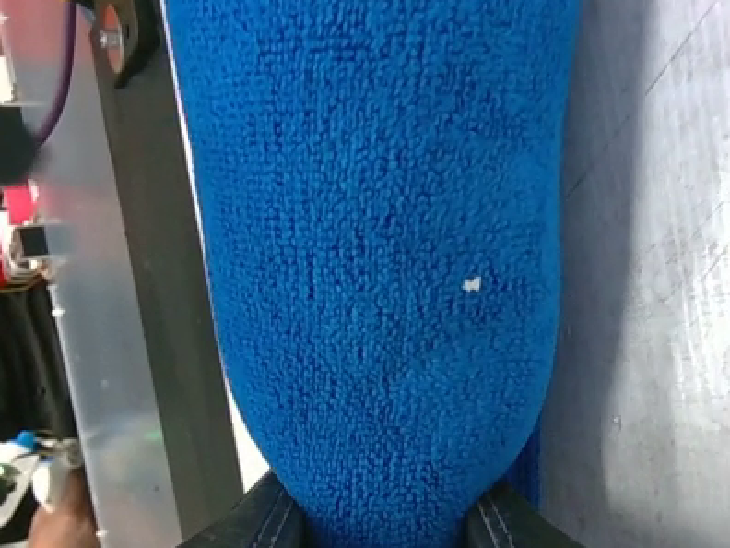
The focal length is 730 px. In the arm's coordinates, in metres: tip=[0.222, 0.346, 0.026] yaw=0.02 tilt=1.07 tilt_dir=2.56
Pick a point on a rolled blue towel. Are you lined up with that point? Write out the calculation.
Rolled blue towel: at (376, 213)
Where the gripper would land, going straight down: (471, 439)
Gap right in the picture ≈ 0.034 m, ignoring height (the point only appears left of the landing spot because of the viewpoint)
Gap up in the picture ≈ 0.056 m
Picture right, in the arm's axes = (cos(yaw), sin(yaw)) = (cos(0.02), sin(0.02)) = (1.000, 0.020)
Picture up, in the arm's axes = (-sin(yaw), cos(yaw)) = (-0.020, 1.000)
Move = gap right × picture right + gap up × picture up = 0.034 × (1.000, 0.020) + 0.056 × (-0.020, 1.000) = (0.033, 0.057) m
New position = tip + move = (0.222, 0.346) + (0.033, 0.057) = (0.255, 0.403) m
Distance to move = √(0.033² + 0.057²) = 0.066 m
Lined up (within 0.02 m)? 0.066 ≥ 0.02, so no
